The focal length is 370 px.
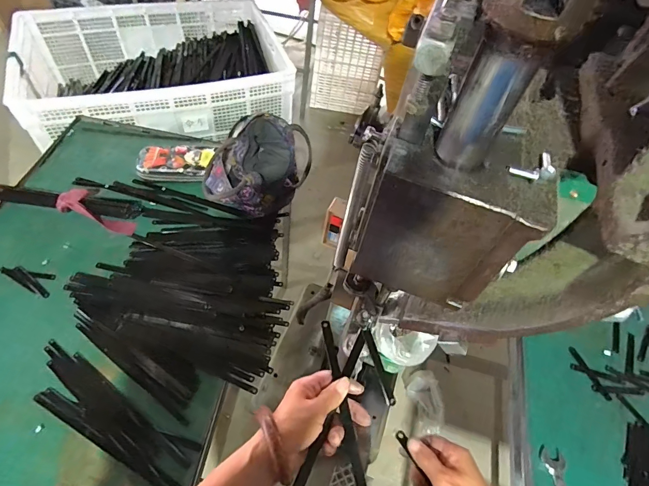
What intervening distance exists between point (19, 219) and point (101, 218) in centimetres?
17.3

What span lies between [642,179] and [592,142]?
5.7 cm

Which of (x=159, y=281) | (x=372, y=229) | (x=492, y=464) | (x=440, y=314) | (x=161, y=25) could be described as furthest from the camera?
(x=161, y=25)

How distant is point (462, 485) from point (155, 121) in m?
1.62

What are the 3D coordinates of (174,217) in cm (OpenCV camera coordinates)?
(-36.9, -6.2, 91.5)

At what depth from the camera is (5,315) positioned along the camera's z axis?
739 millimetres

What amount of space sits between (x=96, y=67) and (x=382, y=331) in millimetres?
2089

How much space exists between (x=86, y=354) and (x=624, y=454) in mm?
980

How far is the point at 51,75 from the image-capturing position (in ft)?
5.95

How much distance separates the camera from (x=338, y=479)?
1176 millimetres

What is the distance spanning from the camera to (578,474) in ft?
1.99

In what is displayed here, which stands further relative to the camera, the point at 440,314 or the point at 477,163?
the point at 440,314

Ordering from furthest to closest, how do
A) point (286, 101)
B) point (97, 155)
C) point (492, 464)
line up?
point (286, 101)
point (492, 464)
point (97, 155)

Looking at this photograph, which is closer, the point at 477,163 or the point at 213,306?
the point at 477,163

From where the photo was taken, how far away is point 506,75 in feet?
0.61

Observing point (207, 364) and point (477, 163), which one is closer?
point (477, 163)

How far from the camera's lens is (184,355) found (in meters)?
0.72

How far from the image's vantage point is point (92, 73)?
1.92 meters

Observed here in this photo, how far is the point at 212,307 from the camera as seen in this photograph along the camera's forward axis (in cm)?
76.5

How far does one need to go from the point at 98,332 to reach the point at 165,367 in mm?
153

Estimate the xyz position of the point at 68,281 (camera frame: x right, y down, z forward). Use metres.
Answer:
(-0.547, 0.082, 0.794)

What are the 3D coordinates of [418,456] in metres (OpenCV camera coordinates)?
(0.109, 0.247, 0.430)

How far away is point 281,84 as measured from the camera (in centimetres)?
162.5
